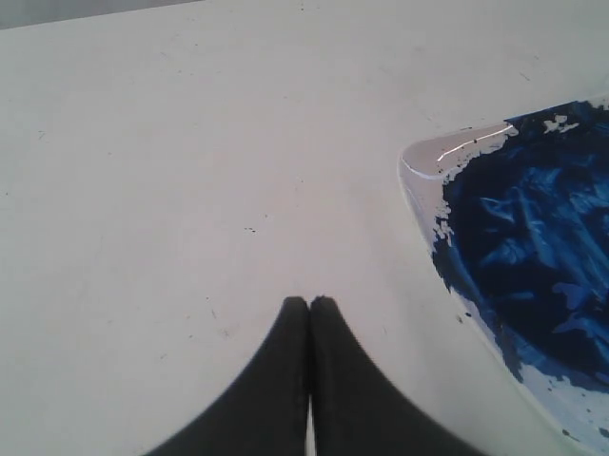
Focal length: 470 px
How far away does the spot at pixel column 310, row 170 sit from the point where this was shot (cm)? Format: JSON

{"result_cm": 36.1}

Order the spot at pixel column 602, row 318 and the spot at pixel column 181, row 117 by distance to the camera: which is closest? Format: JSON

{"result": "spot at pixel column 602, row 318"}

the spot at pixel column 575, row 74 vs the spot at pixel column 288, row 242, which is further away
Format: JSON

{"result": "spot at pixel column 575, row 74"}

